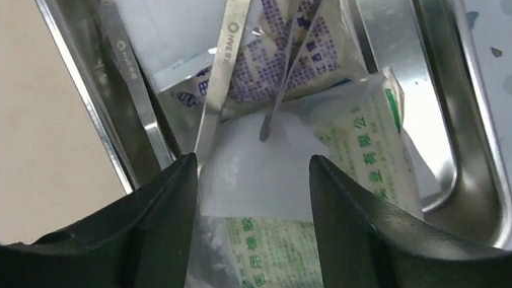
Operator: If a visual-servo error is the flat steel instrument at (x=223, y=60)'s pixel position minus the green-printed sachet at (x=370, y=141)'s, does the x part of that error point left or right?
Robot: Left.
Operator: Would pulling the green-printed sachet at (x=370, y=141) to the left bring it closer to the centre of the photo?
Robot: Yes.
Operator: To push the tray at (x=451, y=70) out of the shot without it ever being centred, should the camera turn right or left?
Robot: Left.
